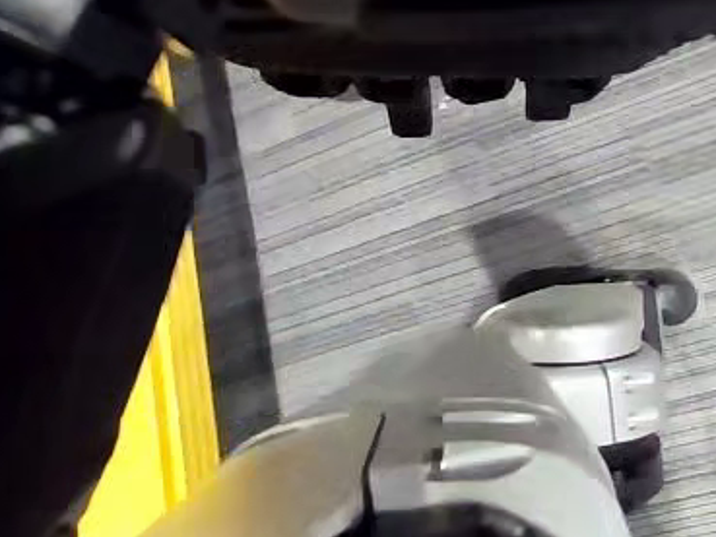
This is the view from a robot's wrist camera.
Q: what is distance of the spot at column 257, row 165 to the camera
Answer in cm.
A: 77.9 cm
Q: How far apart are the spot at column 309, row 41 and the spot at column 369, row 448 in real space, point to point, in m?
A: 0.062 m
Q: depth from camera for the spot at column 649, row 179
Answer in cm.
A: 58.5 cm
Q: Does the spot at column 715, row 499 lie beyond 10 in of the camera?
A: Yes
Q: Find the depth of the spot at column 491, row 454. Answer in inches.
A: 4.0 in
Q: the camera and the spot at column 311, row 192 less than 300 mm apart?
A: No
